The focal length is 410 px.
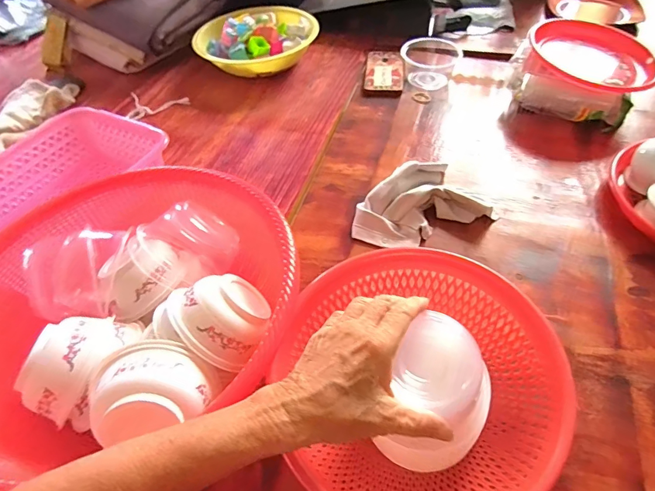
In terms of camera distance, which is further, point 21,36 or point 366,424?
point 21,36

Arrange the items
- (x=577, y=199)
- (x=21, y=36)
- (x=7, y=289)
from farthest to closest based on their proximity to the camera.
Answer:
(x=21, y=36) > (x=577, y=199) > (x=7, y=289)

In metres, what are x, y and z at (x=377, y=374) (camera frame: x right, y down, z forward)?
(0.035, 0.088, 0.281)

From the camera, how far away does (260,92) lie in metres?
0.839

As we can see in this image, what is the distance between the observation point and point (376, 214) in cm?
57.5

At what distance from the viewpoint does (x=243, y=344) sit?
0.407 meters

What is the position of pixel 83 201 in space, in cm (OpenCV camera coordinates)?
(-29.5, -5.4, 52.9)

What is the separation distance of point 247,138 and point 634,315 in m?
0.644

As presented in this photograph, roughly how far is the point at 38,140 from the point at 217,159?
0.268 meters

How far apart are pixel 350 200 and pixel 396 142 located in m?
0.153

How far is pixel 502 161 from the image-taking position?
0.657 metres

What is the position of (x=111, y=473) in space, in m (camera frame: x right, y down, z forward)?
(-0.123, 0.131, 0.248)

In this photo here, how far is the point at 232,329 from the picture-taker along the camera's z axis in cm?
40.4

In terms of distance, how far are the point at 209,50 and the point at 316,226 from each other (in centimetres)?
52.8

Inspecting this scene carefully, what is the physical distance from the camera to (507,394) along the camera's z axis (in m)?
0.403

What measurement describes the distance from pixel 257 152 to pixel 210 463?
1.823 feet

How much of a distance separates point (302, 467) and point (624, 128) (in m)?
0.785

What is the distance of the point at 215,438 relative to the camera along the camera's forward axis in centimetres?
25.6

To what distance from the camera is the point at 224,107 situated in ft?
2.685

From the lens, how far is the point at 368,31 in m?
0.979

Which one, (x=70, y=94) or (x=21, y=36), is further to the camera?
(x=21, y=36)

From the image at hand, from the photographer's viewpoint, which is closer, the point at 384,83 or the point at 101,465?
the point at 101,465

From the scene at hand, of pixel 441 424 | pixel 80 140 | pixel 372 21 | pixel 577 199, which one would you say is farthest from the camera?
pixel 372 21
